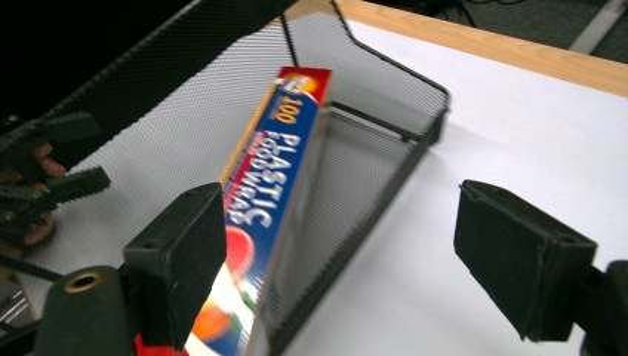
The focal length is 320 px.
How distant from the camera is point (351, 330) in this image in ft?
0.790

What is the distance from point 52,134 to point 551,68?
1.751 ft

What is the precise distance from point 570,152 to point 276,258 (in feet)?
0.923

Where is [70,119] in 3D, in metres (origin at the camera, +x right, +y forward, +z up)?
(-0.233, 0.306, 0.057)

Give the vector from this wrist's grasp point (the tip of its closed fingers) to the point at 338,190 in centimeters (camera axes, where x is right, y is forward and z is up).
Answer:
(1.6, 19.7, -0.3)

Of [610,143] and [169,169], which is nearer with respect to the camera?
[610,143]

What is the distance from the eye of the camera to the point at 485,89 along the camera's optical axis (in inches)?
13.58

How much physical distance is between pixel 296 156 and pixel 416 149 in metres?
0.096

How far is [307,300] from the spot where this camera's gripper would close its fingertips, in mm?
114

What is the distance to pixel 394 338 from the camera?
0.232m

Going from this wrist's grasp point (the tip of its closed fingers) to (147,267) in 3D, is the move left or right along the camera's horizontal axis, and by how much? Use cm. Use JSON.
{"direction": "left", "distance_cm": 4.2}

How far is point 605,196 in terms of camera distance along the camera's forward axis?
26.0cm

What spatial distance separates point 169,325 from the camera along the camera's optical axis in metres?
0.068

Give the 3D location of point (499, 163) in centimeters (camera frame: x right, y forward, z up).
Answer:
(17.2, 29.4, 1.4)

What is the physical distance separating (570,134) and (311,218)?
253 millimetres

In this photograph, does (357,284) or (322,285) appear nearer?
(322,285)

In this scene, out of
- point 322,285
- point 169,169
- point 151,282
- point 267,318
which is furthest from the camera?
point 169,169

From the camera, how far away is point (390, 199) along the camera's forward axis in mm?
268

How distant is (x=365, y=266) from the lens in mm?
265

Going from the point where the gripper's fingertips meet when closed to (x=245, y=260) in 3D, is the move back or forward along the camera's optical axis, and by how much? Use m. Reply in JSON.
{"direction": "forward", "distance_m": 0.058}

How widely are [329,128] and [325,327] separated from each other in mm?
199

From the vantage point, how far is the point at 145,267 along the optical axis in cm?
6.4

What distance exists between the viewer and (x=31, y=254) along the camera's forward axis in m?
0.332

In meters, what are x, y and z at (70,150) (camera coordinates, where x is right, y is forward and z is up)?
(-0.252, 0.331, 0.029)

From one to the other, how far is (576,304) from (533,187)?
0.251 meters

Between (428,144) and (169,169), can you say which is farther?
(169,169)

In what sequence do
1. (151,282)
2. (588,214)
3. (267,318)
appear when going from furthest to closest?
(588,214), (267,318), (151,282)
